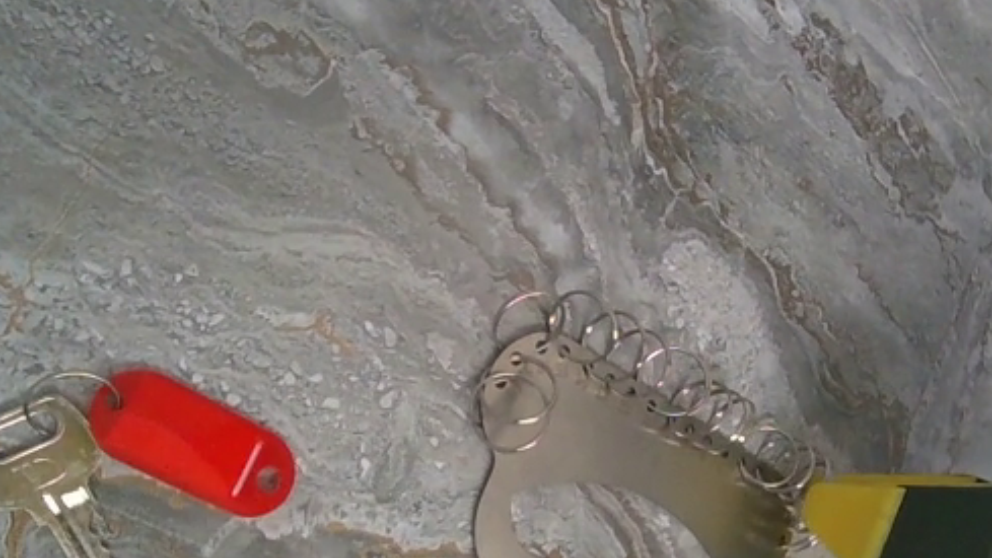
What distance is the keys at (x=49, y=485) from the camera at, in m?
0.171 m
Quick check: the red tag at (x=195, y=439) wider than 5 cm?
no
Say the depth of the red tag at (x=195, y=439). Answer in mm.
185 mm
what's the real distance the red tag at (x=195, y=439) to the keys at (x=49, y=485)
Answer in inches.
1.2 in
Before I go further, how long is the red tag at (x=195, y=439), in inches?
1.9 in
